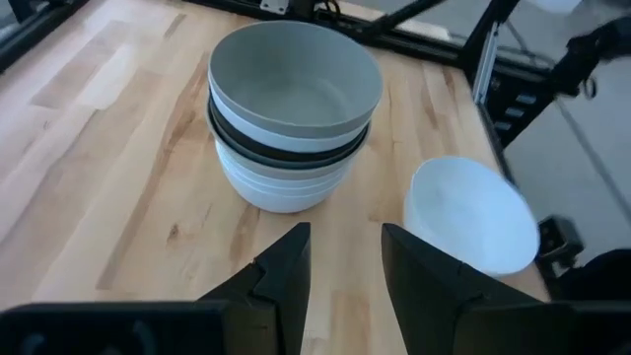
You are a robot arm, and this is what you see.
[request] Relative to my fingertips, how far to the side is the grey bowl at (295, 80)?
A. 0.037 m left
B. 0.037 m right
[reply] A. 0.037 m left
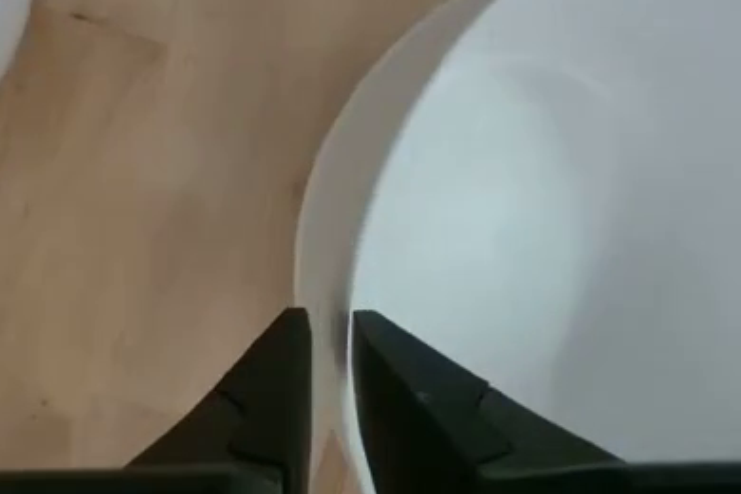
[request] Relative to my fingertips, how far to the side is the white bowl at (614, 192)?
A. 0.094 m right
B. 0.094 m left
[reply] A. 0.094 m right
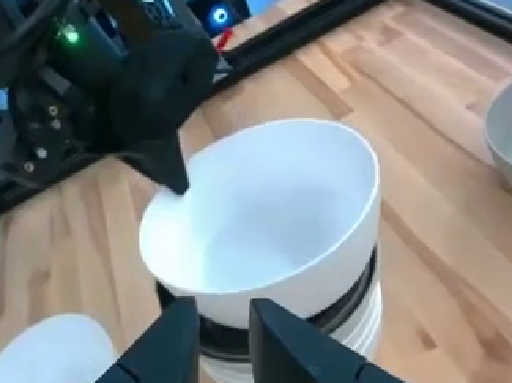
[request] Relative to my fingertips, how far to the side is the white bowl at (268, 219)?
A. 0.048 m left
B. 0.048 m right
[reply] B. 0.048 m right
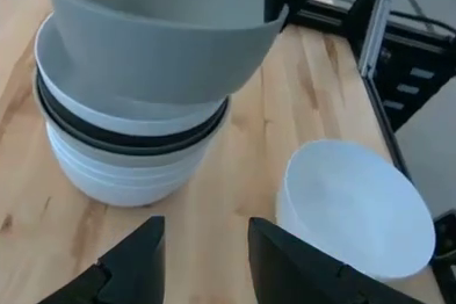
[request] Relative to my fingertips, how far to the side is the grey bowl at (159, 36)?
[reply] 0.018 m left
